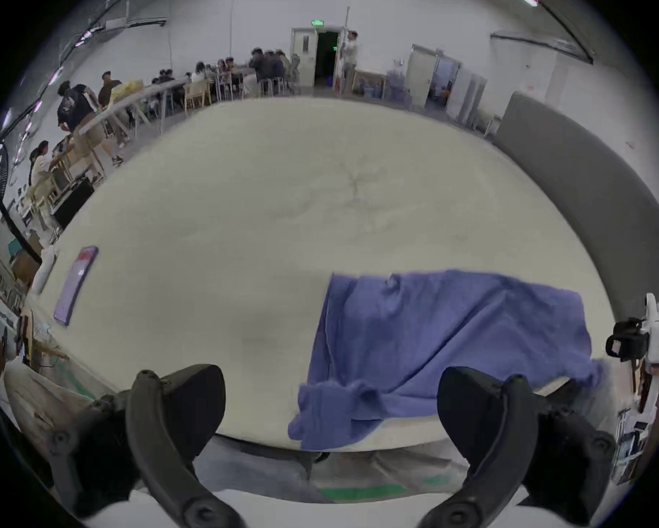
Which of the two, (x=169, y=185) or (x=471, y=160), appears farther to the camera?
(x=471, y=160)

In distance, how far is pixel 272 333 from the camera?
7.84 inches

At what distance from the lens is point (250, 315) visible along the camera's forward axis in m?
0.21

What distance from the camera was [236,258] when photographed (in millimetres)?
241

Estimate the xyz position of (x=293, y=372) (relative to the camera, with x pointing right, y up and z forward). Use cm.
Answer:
(-3.5, -10.4, 17.9)

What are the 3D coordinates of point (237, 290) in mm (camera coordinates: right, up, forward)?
(-105, -29, 220)

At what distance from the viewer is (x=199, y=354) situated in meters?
0.18

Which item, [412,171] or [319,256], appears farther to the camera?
[412,171]

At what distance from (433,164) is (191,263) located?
0.58 m

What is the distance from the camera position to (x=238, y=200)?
30.6 cm

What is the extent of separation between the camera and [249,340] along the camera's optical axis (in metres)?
0.19

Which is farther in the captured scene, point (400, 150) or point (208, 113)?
point (208, 113)

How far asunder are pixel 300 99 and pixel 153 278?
1.23m

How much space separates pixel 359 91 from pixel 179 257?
672.6 centimetres

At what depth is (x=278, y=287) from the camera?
0.23m

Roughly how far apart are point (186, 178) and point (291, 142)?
0.884 ft

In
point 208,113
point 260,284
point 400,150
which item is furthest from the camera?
point 208,113

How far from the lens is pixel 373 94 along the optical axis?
4617 millimetres

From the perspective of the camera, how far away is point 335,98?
13.192 feet

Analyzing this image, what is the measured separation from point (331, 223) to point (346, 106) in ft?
3.12

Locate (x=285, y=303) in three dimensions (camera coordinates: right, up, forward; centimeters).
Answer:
(-4.8, -4.2, 21.8)

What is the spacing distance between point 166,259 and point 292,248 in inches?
7.29

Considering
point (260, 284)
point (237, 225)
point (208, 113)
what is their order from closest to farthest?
point (260, 284), point (237, 225), point (208, 113)
